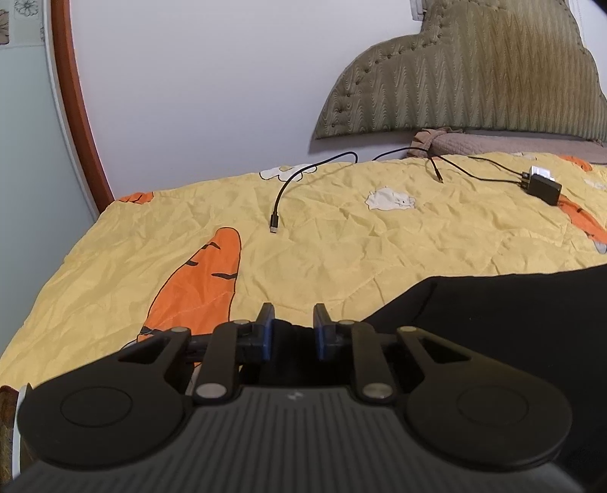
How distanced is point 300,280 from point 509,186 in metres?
0.42

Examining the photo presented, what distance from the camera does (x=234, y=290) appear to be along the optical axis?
27.4 centimetres

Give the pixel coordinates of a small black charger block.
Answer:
[544, 187]

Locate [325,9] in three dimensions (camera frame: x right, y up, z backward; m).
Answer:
(0.076, 0.714, -0.634)

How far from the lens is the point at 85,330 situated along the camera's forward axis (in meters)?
0.22

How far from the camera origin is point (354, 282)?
0.27 m

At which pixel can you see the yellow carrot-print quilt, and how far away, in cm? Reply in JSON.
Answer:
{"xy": [342, 247], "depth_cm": 31.5}

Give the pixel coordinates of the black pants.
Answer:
(493, 342)

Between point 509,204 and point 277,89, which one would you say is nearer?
point 509,204

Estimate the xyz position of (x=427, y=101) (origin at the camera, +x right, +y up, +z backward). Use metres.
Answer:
(0.418, 0.478, -0.788)

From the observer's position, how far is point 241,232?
360 millimetres

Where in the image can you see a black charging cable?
(274, 221)

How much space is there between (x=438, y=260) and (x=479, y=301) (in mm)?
80

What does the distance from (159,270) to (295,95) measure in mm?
700

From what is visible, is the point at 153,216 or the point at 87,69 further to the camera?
the point at 87,69

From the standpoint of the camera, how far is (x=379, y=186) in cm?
42.9

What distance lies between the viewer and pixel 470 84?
0.76m

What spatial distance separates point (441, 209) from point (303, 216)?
194 millimetres

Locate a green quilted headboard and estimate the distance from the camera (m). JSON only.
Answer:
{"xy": [474, 75], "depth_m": 0.738}

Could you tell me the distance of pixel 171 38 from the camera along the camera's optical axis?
0.61 m

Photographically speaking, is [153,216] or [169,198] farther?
[169,198]

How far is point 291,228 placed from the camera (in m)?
0.36
